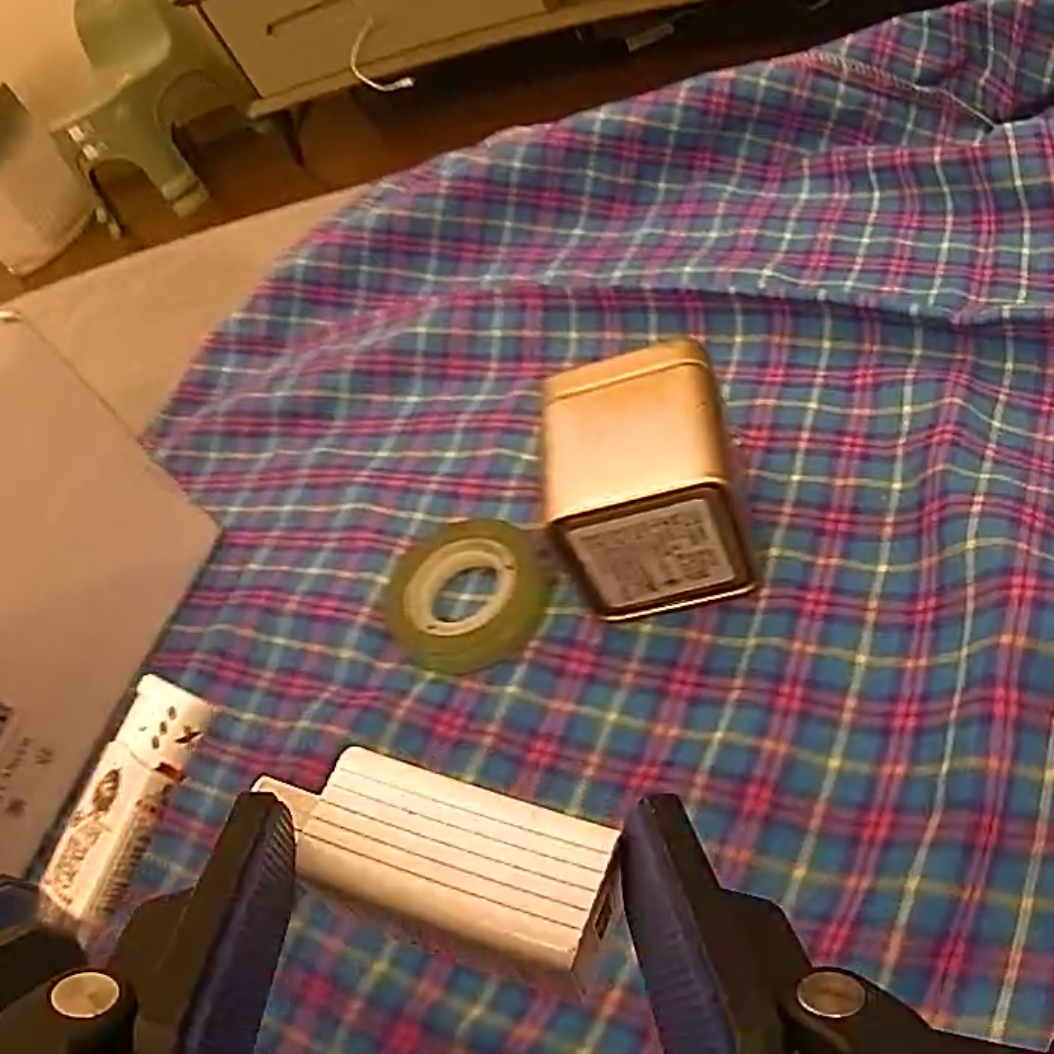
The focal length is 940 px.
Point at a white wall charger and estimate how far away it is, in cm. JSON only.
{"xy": [464, 876], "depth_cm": 11.6}
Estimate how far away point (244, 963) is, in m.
0.091
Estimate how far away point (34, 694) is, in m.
0.286
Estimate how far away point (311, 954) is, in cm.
22.9
